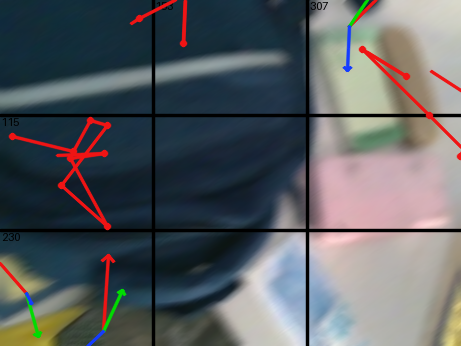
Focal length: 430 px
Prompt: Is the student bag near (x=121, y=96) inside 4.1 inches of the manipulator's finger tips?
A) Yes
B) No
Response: B

